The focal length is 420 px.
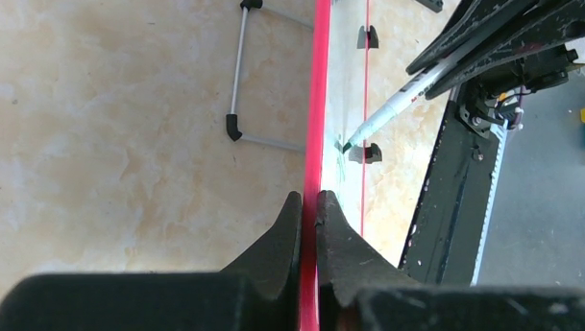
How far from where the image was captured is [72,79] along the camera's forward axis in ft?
1.11

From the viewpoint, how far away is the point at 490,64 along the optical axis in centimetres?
19.3

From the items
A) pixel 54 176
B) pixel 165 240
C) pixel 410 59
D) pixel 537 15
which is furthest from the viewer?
pixel 410 59

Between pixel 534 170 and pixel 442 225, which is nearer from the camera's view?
pixel 442 225

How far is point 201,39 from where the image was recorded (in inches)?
15.80

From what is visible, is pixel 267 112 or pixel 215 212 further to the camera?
pixel 267 112

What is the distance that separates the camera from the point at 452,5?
0.64 m

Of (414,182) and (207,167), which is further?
(414,182)

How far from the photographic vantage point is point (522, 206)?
2.061 feet

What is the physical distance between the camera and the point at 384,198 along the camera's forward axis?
48.9 centimetres

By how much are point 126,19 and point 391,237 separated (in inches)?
14.05

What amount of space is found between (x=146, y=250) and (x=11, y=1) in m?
0.22

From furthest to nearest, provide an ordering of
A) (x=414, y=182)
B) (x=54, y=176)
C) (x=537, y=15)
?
(x=414, y=182), (x=54, y=176), (x=537, y=15)

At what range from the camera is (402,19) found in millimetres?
566

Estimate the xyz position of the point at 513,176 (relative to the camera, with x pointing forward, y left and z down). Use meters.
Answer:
(0.632, -0.346, 0.016)

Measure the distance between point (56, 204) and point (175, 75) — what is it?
0.480ft

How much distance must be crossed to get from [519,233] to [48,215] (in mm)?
603

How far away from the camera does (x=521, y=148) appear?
657 mm

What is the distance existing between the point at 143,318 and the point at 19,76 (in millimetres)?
354

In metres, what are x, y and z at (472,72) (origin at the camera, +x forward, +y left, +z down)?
(0.199, -0.089, -0.046)

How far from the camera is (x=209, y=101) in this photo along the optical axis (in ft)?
1.30

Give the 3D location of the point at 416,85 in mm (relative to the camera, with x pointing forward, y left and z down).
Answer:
(214, -65, -42)

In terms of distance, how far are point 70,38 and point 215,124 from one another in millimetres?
137
